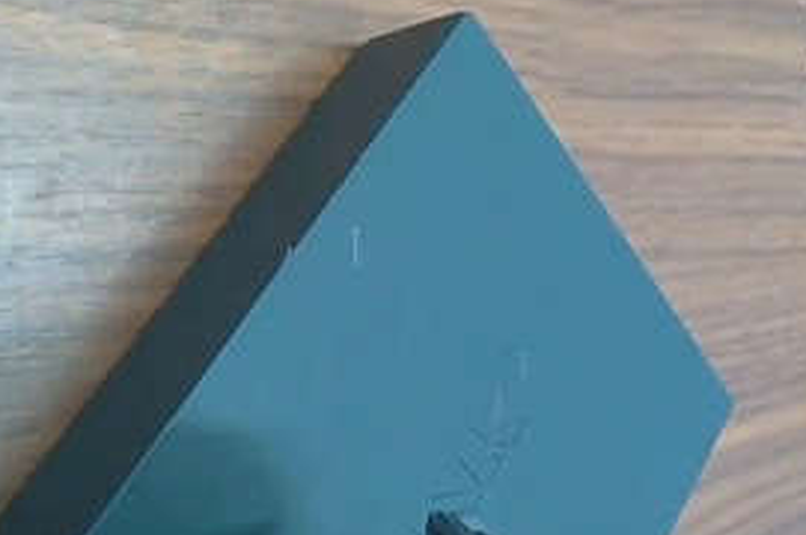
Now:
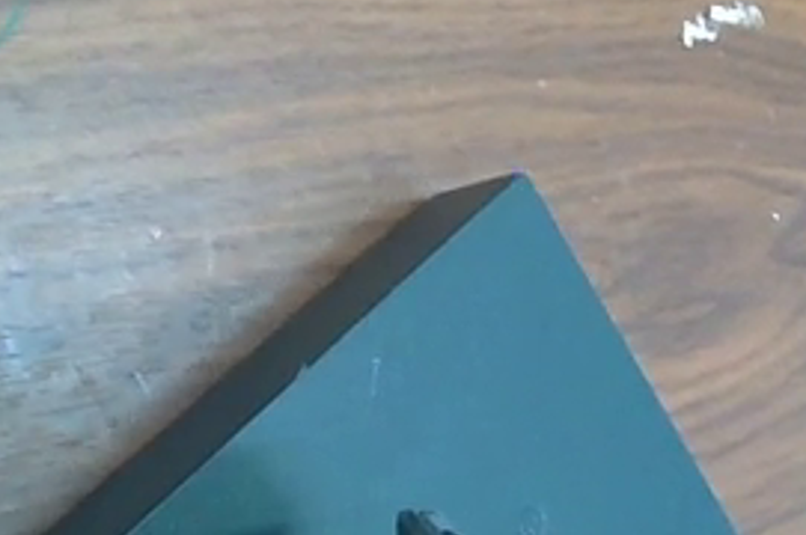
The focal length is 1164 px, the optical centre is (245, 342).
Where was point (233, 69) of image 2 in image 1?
out of view
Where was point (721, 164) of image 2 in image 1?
out of view
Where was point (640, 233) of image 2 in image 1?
out of view
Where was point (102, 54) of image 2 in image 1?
out of view
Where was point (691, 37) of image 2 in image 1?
out of view
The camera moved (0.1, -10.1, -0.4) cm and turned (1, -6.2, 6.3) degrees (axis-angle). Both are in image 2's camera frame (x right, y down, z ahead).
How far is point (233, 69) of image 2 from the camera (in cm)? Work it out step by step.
In image 1: out of view, so can't triangulate
Depth by eye ≈ 19.3 cm
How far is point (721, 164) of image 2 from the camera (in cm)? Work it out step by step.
In image 1: out of view, so can't triangulate
Depth by eye ≈ 24.9 cm
